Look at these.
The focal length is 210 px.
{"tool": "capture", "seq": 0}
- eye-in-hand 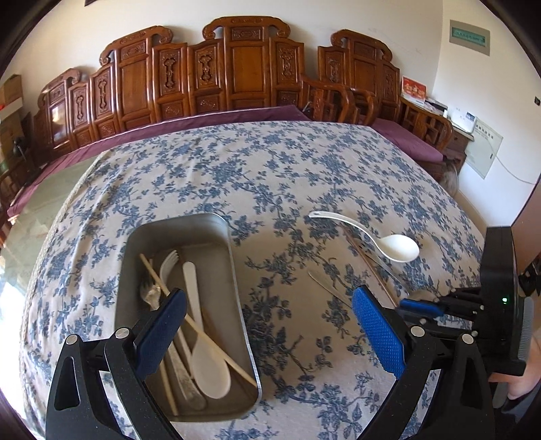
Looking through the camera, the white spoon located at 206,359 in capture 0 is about 157 mm away.
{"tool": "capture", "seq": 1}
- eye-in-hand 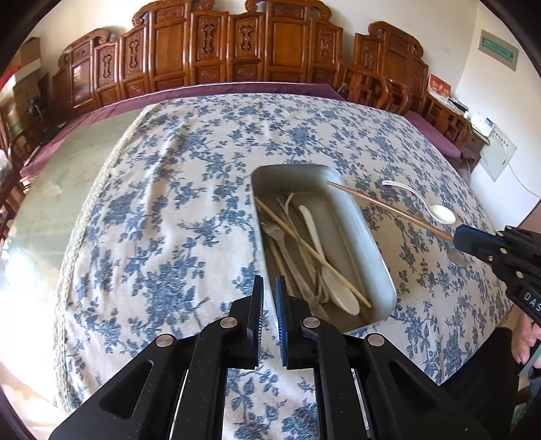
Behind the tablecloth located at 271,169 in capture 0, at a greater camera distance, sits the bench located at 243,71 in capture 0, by 556 mm.
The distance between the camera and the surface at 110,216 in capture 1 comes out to 256 mm.
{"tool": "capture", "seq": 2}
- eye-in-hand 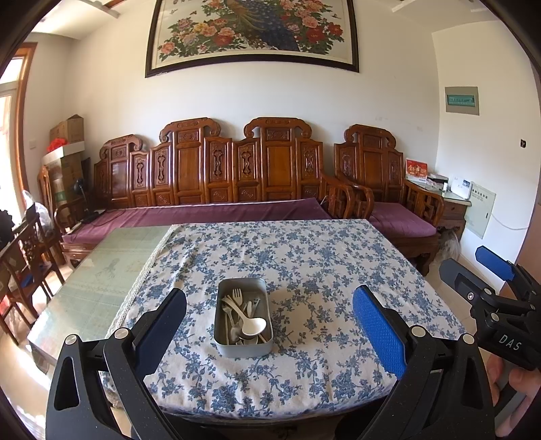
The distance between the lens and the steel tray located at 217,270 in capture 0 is 242 mm.
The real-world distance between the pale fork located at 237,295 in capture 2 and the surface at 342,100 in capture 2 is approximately 1672 mm.
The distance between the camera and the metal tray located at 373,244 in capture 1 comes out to 203 mm.
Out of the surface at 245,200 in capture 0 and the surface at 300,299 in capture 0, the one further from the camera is the surface at 245,200 in capture 0.
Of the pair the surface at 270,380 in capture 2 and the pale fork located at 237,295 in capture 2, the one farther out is the pale fork located at 237,295 in capture 2.
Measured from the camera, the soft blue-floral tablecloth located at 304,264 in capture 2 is 685 mm away.
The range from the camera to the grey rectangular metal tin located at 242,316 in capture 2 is 455 mm.
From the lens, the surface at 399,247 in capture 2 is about 1137 mm away.
